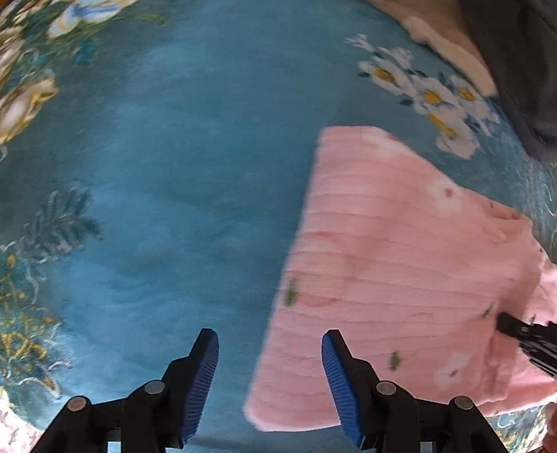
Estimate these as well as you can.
How far does point 432,369 lie from the point of view of this shot in centimeters?
19.1
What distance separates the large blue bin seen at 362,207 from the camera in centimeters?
not visible
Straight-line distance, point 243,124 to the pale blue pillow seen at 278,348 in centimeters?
no pale blue pillow in this image
Locate the blue floral blanket with one point.
174,173
Let me know the depth of point 236,276. Answer in centimeters.
20.5
